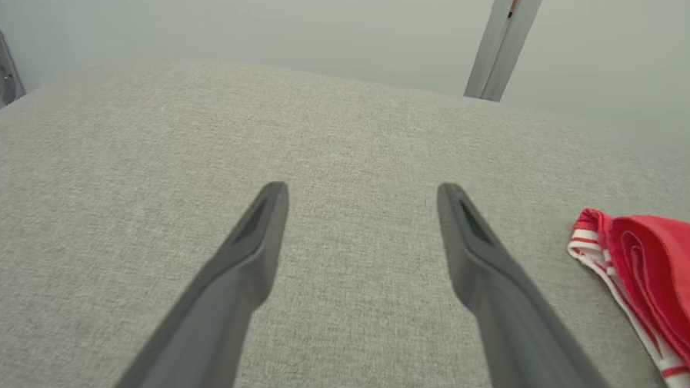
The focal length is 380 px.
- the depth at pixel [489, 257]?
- 7.9 cm
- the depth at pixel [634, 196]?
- 29.0 cm
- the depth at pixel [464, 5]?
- 62.3 cm
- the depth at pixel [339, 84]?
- 40.5 cm
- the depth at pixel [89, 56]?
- 76.3 cm
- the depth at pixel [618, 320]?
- 20.3 cm
